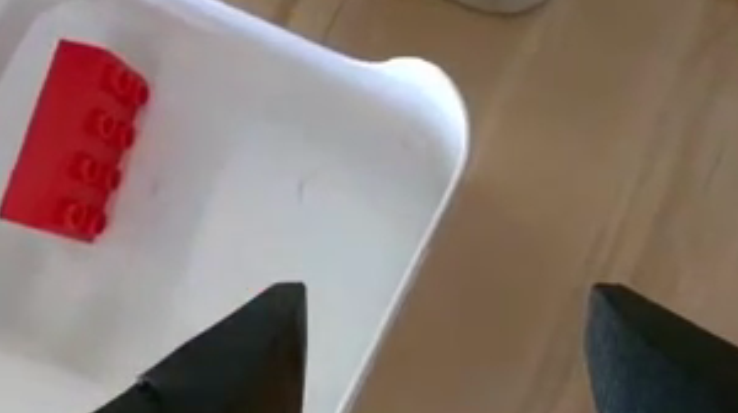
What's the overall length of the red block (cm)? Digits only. 6.2
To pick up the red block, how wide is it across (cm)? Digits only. 3.4
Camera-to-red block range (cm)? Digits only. 26.2
